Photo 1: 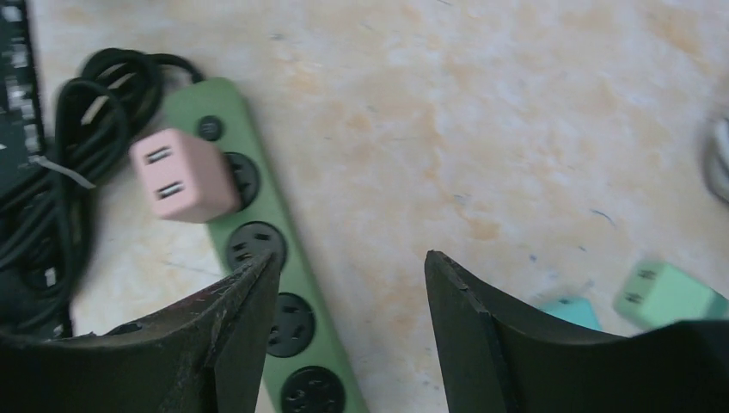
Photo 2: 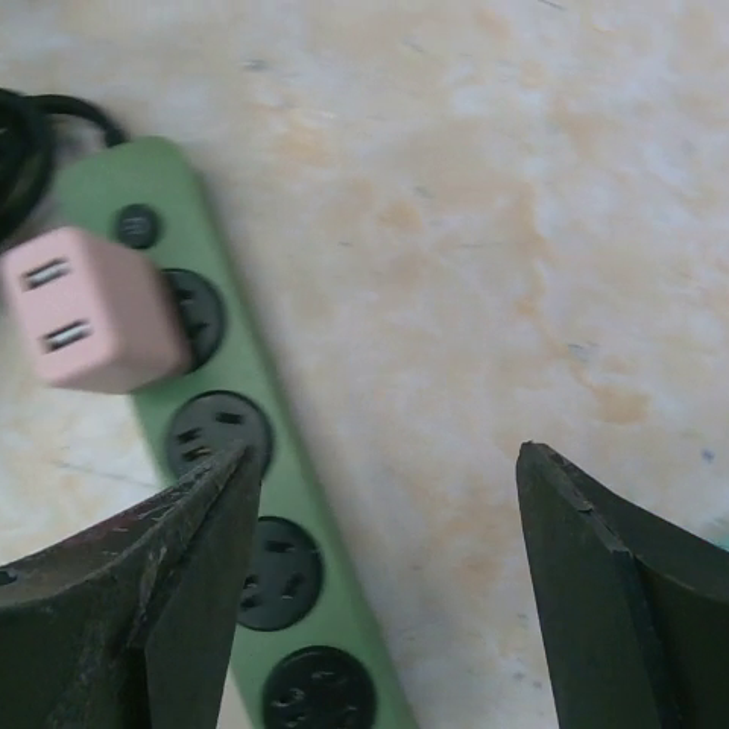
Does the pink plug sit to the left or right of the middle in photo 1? left
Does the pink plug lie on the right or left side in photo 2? left
